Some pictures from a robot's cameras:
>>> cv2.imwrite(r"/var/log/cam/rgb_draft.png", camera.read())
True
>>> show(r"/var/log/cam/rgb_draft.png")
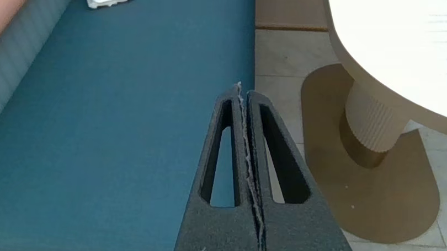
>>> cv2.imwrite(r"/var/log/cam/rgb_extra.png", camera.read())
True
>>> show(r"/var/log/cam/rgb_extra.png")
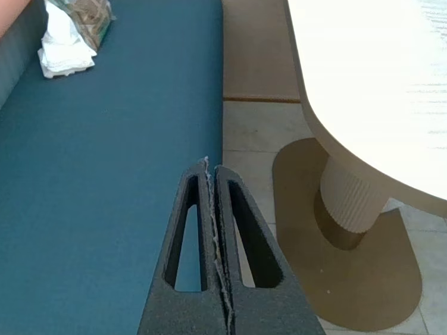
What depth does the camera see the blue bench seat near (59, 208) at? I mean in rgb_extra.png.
0.672 m

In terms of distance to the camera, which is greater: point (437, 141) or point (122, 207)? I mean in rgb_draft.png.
point (437, 141)

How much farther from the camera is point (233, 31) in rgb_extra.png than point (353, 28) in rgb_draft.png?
1.154 m

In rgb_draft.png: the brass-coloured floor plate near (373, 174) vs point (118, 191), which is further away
the brass-coloured floor plate near (373, 174)

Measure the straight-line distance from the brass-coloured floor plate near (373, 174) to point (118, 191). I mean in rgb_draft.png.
0.853 m

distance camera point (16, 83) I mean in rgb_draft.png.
0.809 m

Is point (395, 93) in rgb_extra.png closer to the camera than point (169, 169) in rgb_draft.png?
yes

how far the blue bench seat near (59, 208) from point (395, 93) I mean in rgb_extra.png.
0.554 m

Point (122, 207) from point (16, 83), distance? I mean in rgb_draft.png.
0.447 m

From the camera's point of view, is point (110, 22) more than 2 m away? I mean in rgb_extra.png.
no

